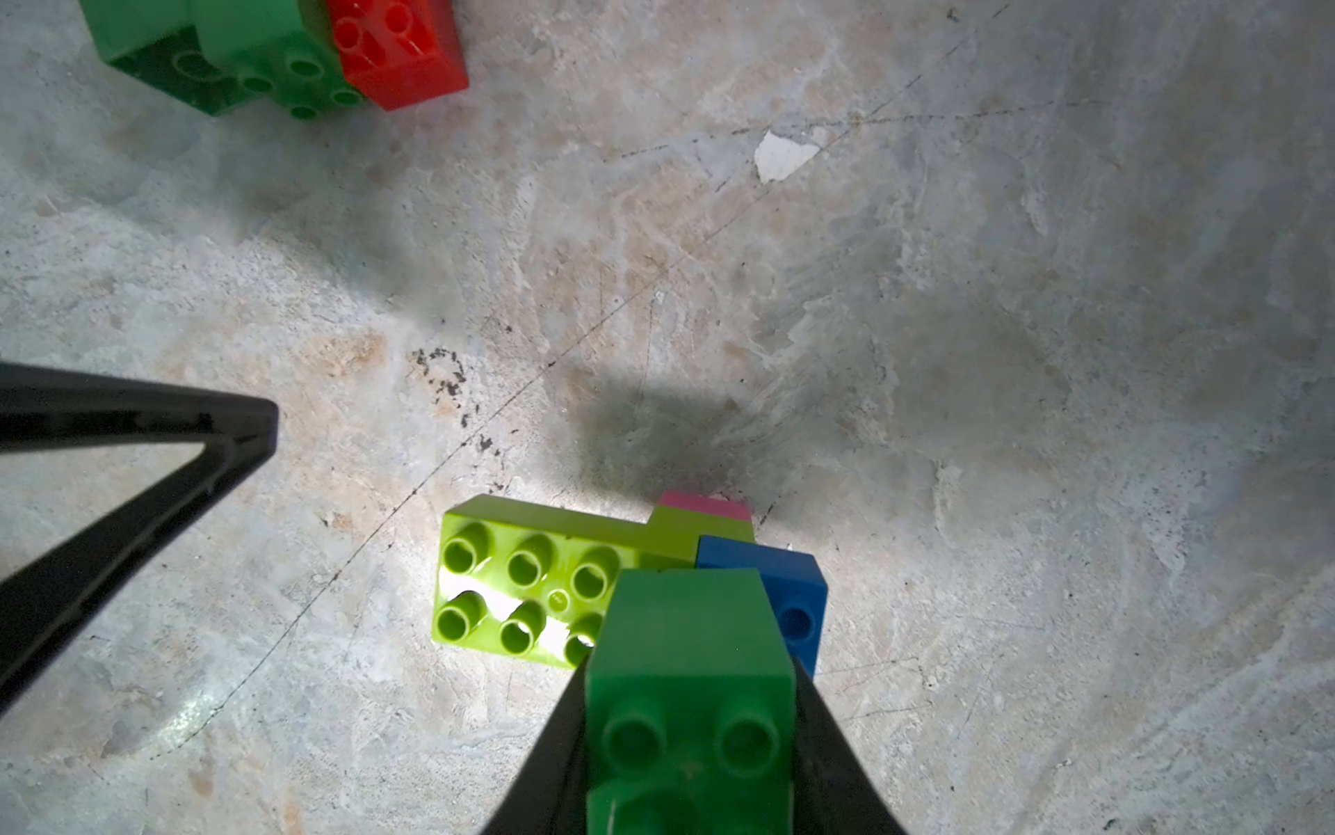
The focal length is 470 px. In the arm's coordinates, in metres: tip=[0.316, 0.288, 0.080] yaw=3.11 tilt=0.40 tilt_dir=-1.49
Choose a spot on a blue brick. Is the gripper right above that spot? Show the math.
Blue brick: pixel (794, 600)
Where the gripper would land: (682, 680)
Gap right in the picture ≈ 0.027 m
Gap up in the picture ≈ 0.007 m
Picture right, in the arm's axes = (cos(yaw), sin(yaw)) = (cos(3.11), sin(3.11)) = (-1.000, 0.032)
Picture up, in the arm's axes = (-sin(yaw), cos(yaw)) = (-0.032, -1.000)
Move = gap right × picture right + gap up × picture up = 0.027 × (-1.000, 0.032) + 0.007 × (-0.032, -1.000) = (-0.027, -0.006) m
New position = tip + move = (0.316, 0.288) + (-0.027, -0.006) = (0.289, 0.282) m
Length of the move = √((-0.027)² + (-0.006)²) = 0.028 m
Lined up (within 0.02 m)? 0.028 ≥ 0.02, so no
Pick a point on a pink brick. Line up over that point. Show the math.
Pink brick: pixel (704, 506)
Where the gripper would land: (682, 680)
Gap right in the picture ≈ 0.004 m
Gap up in the picture ≈ 0.018 m
Picture right, in the arm's axes = (cos(yaw), sin(yaw)) = (cos(3.11), sin(3.11)) = (-1.000, 0.032)
Picture up, in the arm's axes = (-sin(yaw), cos(yaw)) = (-0.032, -1.000)
Move = gap right × picture right + gap up × picture up = 0.004 × (-1.000, 0.032) + 0.018 × (-0.032, -1.000) = (-0.005, -0.018) m
New position = tip + move = (0.316, 0.288) + (-0.005, -0.018) = (0.311, 0.270) m
Length of the move = √((-0.005)² + (-0.018)²) = 0.019 m
Lined up already (within 0.02 m)? 0.019 < 0.02, so yes
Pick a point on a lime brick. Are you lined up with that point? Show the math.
Lime brick: pixel (519, 579)
Where the gripper would land: (682, 680)
Gap right in the picture ≈ -0.041 m
Gap up in the picture ≈ 0.011 m
Picture right, in the arm's axes = (cos(yaw), sin(yaw)) = (cos(3.11), sin(3.11)) = (-1.000, 0.032)
Picture up, in the arm's axes = (-sin(yaw), cos(yaw)) = (-0.032, -1.000)
Move = gap right × picture right + gap up × picture up = -0.041 × (-1.000, 0.032) + 0.011 × (-0.032, -1.000) = (0.041, -0.012) m
New position = tip + move = (0.316, 0.288) + (0.041, -0.012) = (0.357, 0.276) m
Length of the move = √(0.041² + (-0.012)²) = 0.043 m
Lined up (within 0.02 m)? 0.043 ≥ 0.02, so no
